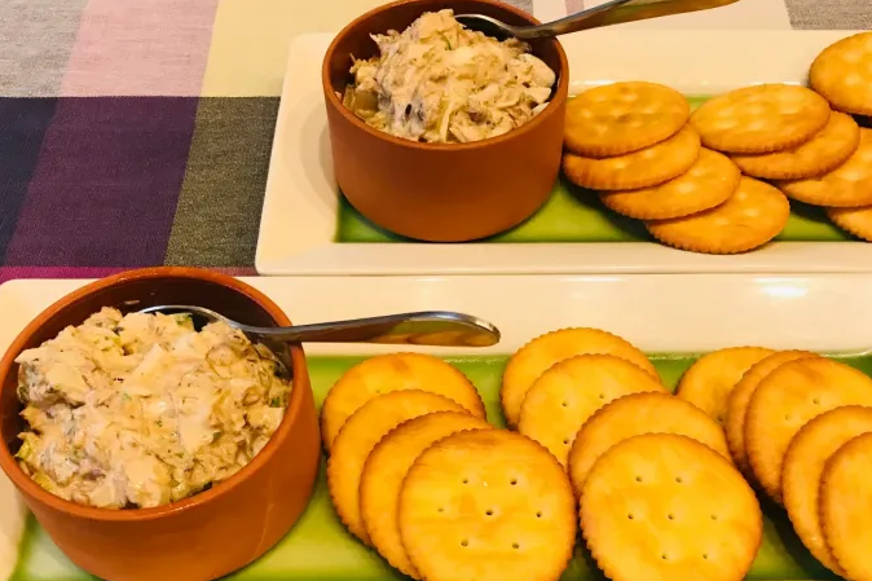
The physical width of the terracotta ramekin at pixel <197, 516> comes out to 0.08 m.
